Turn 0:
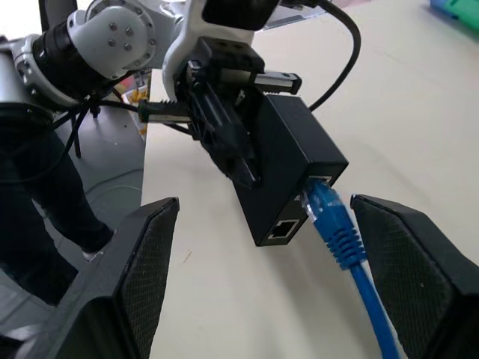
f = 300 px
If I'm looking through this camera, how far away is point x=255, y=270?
About 22.0 centimeters from the camera.

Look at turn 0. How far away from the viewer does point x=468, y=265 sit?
That's 6.2 centimeters.

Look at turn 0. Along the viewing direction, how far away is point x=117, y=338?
6.0 centimeters or so.

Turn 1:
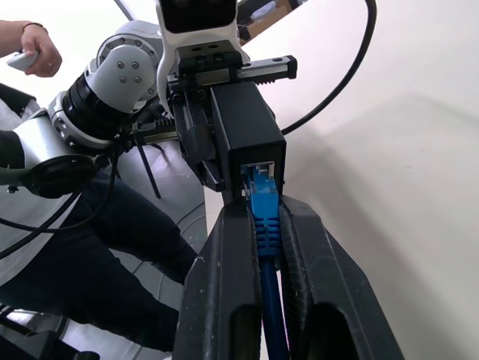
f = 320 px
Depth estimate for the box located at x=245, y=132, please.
I'd say 10.9 centimeters.

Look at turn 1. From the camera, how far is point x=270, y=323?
Around 7.5 centimeters.

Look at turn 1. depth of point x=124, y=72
Maybe 23.5 centimeters.

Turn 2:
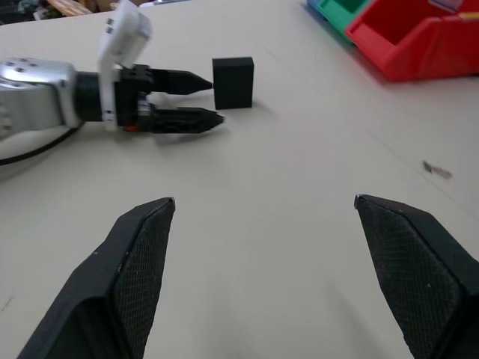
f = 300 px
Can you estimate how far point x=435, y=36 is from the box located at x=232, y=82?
I get 24.6 centimeters.

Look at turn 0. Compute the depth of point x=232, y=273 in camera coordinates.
Depth: 22.0 centimeters.

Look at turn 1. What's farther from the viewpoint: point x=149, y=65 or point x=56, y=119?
Point x=56, y=119 is the more distant one.

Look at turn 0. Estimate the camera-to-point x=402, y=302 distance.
The camera is 7.3 centimeters from point x=402, y=302.

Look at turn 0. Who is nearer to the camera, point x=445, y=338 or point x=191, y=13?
Point x=445, y=338, I think.

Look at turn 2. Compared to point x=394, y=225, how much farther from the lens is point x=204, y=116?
By about 22.3 centimeters.

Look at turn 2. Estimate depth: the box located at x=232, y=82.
Its depth is about 32.5 centimeters.

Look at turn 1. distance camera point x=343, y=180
Its depth is about 26.1 centimeters.

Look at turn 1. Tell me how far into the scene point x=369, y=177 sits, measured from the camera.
It's roughly 24.8 centimeters from the lens.

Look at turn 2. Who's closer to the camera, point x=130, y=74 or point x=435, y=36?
Point x=130, y=74 is in front.

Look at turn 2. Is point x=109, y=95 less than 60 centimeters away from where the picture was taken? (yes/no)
Yes.

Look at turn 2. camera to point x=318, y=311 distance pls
Looks like 18.2 centimeters.

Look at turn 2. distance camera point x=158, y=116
Estimated at 29.0 centimeters.

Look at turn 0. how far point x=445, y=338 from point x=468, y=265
Somewhere around 1.6 centimeters.

